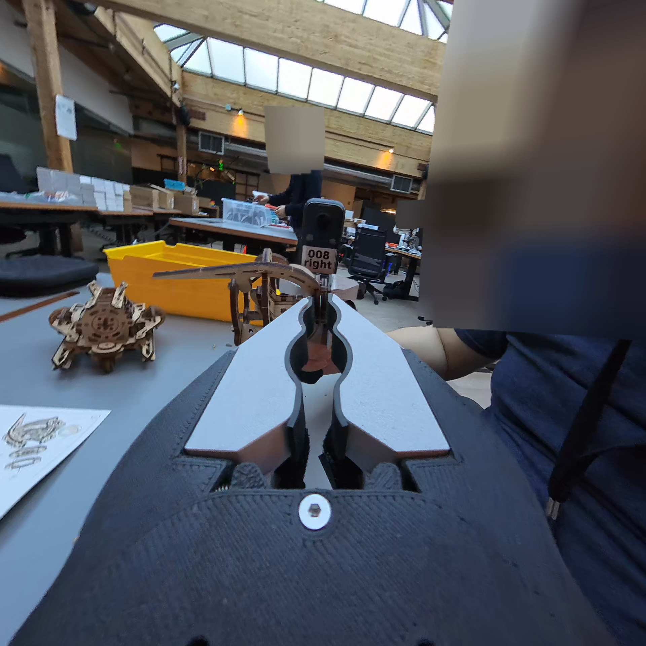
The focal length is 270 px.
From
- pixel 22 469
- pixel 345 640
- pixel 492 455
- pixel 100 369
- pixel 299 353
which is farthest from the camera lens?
pixel 100 369

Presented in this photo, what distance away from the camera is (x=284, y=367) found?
8.8 centimetres

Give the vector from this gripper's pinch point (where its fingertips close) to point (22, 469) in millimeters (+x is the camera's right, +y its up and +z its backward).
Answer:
(-214, -119, -41)

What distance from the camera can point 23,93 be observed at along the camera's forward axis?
4304 millimetres

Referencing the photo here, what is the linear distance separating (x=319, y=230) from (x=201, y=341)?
26.4cm

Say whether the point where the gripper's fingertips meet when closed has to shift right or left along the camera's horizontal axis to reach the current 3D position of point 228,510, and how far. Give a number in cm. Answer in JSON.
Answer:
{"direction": "left", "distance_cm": 1.7}

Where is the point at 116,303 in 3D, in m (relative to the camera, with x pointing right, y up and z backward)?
(-0.241, 0.023, -0.317)

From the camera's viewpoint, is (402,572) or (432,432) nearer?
(402,572)

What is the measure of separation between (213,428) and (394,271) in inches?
197.94

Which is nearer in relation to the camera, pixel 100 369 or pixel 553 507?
pixel 553 507

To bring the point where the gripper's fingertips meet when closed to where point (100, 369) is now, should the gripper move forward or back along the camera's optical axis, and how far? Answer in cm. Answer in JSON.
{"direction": "forward", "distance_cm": 16.9}

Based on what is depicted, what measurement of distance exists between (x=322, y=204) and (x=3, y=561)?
34.2 cm

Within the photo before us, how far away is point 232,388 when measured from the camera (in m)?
0.081

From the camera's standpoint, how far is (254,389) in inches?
3.18

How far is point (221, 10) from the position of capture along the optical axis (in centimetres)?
319.1

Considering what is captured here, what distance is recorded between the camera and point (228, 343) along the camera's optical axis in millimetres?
440

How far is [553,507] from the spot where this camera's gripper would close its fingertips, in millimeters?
277

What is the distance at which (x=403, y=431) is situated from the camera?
0.068 metres

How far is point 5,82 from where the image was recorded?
4.016m

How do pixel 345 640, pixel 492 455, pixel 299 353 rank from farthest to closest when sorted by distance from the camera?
pixel 299 353, pixel 492 455, pixel 345 640

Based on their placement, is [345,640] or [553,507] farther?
[553,507]

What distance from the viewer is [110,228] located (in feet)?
12.877

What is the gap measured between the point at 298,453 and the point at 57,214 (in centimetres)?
294.9

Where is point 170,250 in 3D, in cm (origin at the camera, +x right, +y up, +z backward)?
(-36.1, 17.1, -64.1)

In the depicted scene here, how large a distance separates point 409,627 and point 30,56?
773.8 centimetres

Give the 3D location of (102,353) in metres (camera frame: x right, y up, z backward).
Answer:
(-0.246, -0.034, -0.302)

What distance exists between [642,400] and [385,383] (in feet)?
0.883
